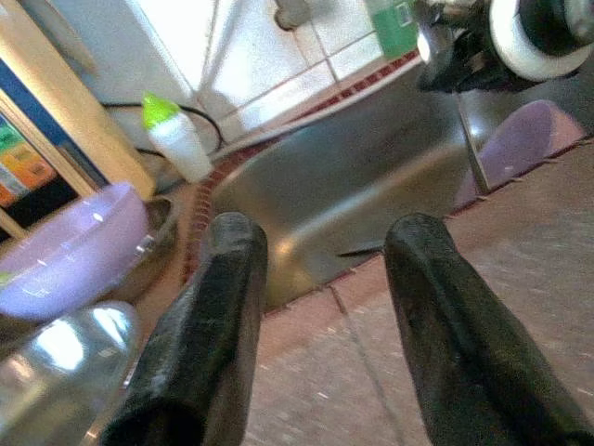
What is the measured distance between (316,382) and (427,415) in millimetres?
82

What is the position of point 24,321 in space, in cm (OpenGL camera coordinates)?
(-20.6, -7.4, -27.7)

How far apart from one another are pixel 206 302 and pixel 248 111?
51.3cm

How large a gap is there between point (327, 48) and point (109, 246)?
0.412 m

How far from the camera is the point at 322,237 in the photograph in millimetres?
511

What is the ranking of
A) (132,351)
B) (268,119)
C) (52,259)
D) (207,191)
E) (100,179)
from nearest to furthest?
(132,351), (52,259), (100,179), (207,191), (268,119)

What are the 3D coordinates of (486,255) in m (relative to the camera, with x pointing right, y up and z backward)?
(0.079, -0.013, -0.157)

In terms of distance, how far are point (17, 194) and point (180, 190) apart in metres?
0.167

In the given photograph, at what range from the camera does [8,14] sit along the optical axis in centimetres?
35.1

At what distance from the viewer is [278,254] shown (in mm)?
496

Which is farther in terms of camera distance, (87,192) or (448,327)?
(87,192)

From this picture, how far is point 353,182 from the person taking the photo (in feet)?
1.700

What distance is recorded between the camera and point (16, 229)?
387 millimetres

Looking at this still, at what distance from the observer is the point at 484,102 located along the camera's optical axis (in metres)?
0.482

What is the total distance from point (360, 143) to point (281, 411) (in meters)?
0.406

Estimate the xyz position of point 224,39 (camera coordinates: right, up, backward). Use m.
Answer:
(-0.103, 0.247, -0.501)

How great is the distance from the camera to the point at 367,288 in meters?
0.177

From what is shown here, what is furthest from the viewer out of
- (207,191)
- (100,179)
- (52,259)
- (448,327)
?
(207,191)

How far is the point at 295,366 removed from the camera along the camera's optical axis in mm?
160

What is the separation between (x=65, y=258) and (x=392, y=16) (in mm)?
466

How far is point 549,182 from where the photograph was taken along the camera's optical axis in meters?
0.173

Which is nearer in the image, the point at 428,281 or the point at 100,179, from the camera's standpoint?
the point at 428,281
